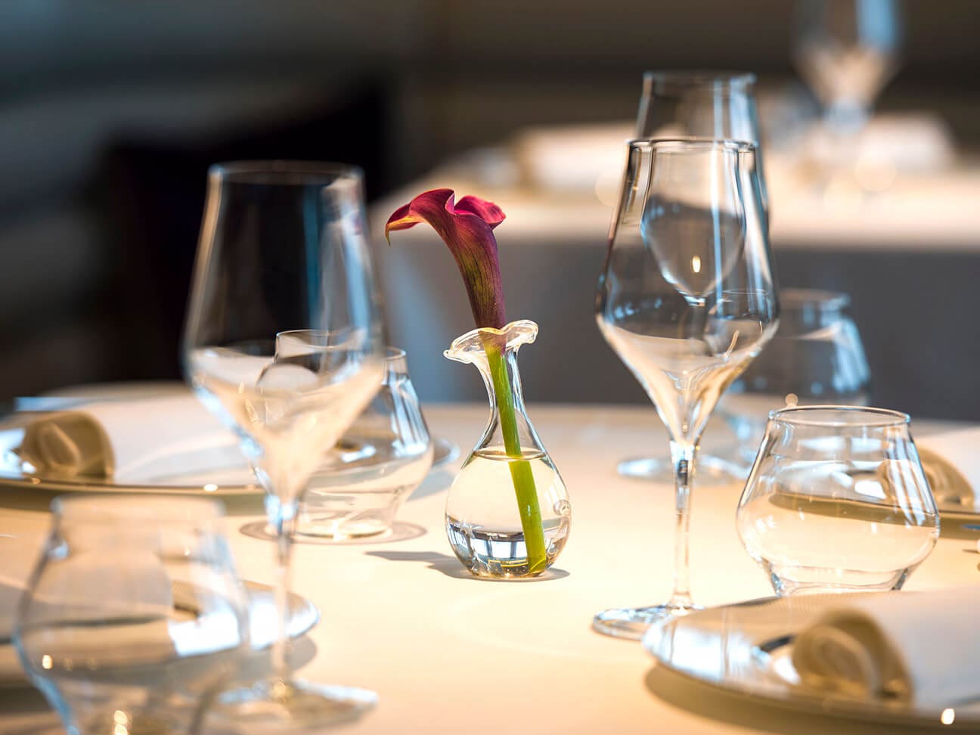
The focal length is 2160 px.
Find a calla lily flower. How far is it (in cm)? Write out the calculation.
Position in the image: (487, 311)
Endpoints: (447, 189), (543, 570)
Size in pixels = sqrt((543 - 447)**2 + (570 - 189)**2) = 393 px
Physical size ~ 18.0 cm
Distance = focal length * physical size / size in pixels = 2160 * 18.0 / 393 = 98.9 cm
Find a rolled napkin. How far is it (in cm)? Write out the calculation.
Position in the image: (129, 440)
Endpoints: (21, 445), (236, 438)
Size in pixels = sqrt((236 - 21)**2 + (445 - 438)**2) = 215 px
Physical size ~ 11.8 cm
Distance = focal length * physical size / size in pixels = 2160 * 11.8 / 215 = 118.5 cm
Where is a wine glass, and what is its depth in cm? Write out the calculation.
Position in the image: (293, 387)
Endpoints: (280, 162), (293, 723)
Size in pixels = sqrt((293 - 280)**2 + (723 - 162)**2) = 561 px
Physical size ~ 21.6 cm
Distance = focal length * physical size / size in pixels = 2160 * 21.6 / 561 = 83.2 cm
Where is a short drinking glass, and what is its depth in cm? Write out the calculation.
Position in the image: (837, 500)
Endpoints: (758, 454), (925, 556)
Size in pixels = sqrt((925 - 758)**2 + (556 - 454)**2) = 196 px
Physical size ~ 8.7 cm
Distance = focal length * physical size / size in pixels = 2160 * 8.7 / 196 = 95.9 cm
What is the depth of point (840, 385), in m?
1.299
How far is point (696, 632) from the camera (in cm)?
87.6
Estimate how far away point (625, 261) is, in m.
0.954
